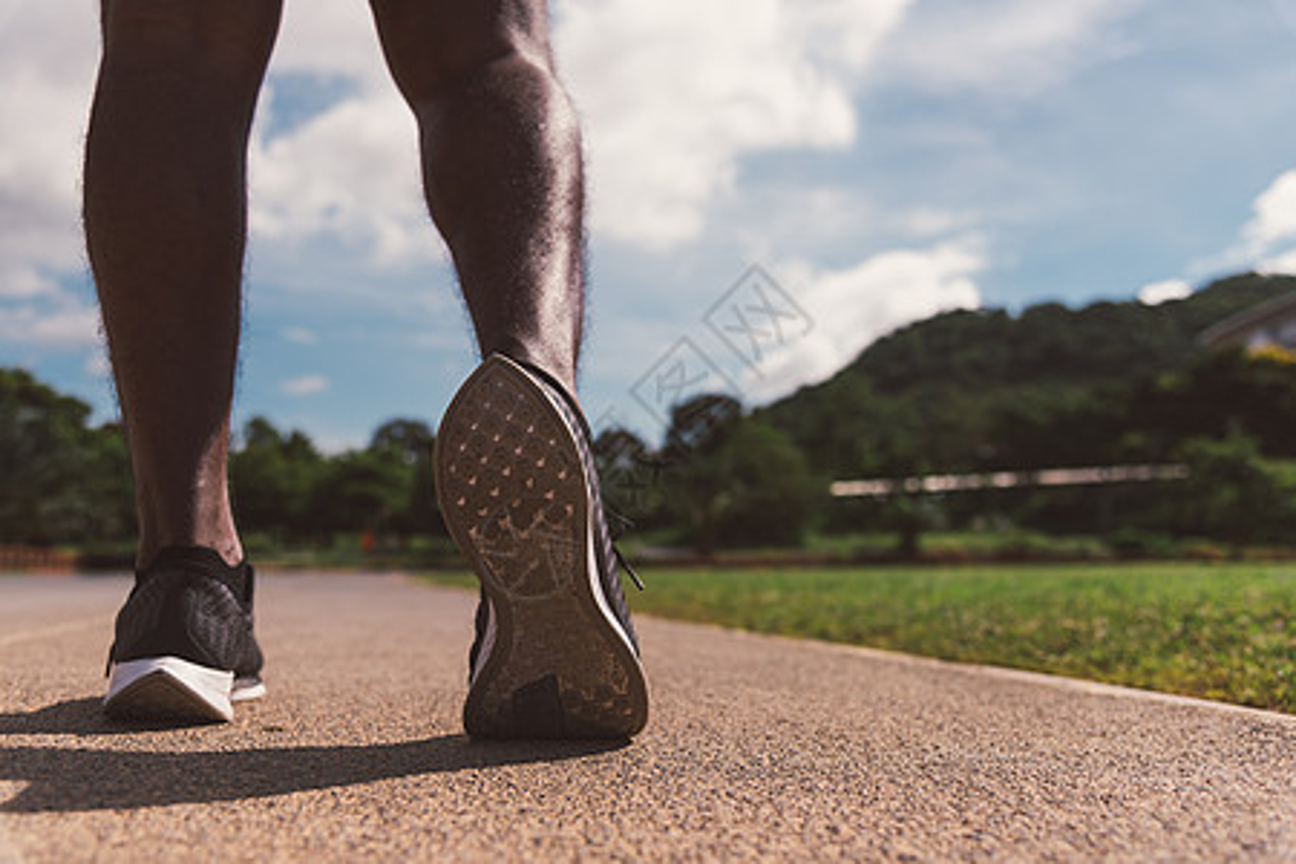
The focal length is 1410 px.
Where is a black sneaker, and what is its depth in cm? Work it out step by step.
Location: (537, 563)
Opposite edges: (493, 355), (571, 735)
Apparent span = sqrt((571 - 493)^2 + (735 - 355)^2) = 388 px
Real span: about 24.9 cm
Distance from the camera = focal length * real span / apparent span = 1410 * 24.9 / 388 = 90.5 cm
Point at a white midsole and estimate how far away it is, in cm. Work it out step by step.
Location: (180, 675)
Opposite edges: (113, 669), (231, 689)
Apparent span = sqrt((231 - 113)^2 + (689 - 669)^2) = 120 px
Real span: about 8.5 cm
Distance from the camera = focal length * real span / apparent span = 1410 * 8.5 / 120 = 99.9 cm
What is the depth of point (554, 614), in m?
0.90
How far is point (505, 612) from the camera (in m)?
0.91
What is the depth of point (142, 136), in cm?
102.4
